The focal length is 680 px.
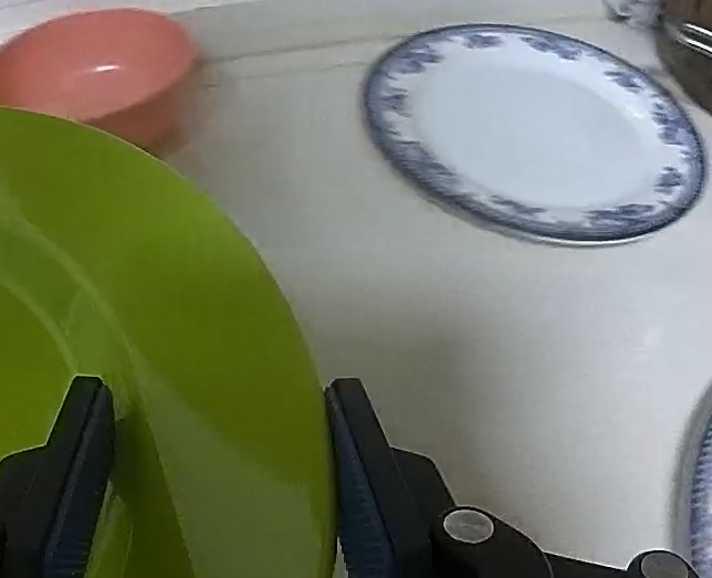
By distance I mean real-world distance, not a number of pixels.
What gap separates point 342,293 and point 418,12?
9.94 inches

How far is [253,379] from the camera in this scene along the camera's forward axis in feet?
0.37

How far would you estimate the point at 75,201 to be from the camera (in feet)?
0.42

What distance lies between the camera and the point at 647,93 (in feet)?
1.38

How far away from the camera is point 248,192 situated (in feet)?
1.16

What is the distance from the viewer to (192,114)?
0.40m

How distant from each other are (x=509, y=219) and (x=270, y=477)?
260 mm

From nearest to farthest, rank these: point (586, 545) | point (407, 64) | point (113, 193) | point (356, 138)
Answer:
point (113, 193) → point (586, 545) → point (356, 138) → point (407, 64)

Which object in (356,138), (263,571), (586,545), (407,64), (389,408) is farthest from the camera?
(407,64)

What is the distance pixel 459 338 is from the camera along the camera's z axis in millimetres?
299

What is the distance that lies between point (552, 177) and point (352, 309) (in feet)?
0.50

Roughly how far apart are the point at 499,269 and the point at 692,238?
123mm

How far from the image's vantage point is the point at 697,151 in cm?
37.9

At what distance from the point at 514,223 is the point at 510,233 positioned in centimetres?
1.1

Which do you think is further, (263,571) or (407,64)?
(407,64)

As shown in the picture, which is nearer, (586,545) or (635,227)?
(586,545)

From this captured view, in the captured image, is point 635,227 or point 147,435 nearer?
point 147,435

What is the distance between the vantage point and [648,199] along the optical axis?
0.35 metres

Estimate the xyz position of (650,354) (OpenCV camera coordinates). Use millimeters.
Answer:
(139, 33, 297)

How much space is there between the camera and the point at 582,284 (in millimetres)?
324

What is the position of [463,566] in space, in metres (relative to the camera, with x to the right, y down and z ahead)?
(0.014, 0.033, 0.076)

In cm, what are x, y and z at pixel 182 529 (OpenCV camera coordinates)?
(-2.5, 3.8, 9.9)

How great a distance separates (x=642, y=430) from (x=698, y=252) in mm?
124
